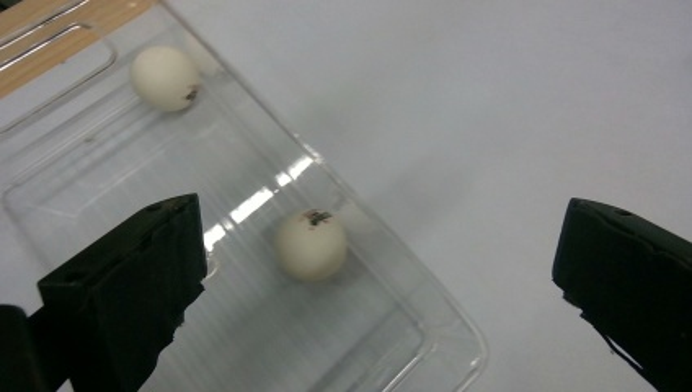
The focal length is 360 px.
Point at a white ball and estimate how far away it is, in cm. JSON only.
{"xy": [164, 75], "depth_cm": 21.3}
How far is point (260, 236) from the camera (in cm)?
22.4
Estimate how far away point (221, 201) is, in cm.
22.9
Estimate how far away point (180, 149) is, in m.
0.24
